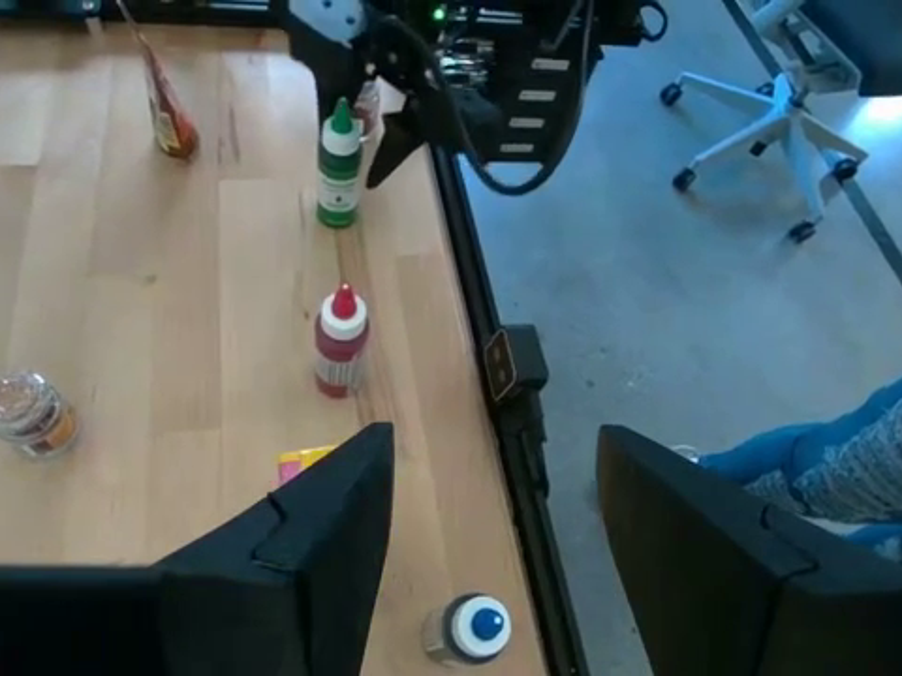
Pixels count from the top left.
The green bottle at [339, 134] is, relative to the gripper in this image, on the left.
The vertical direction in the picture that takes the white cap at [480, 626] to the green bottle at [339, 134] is up.
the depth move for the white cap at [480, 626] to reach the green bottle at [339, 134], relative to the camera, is farther
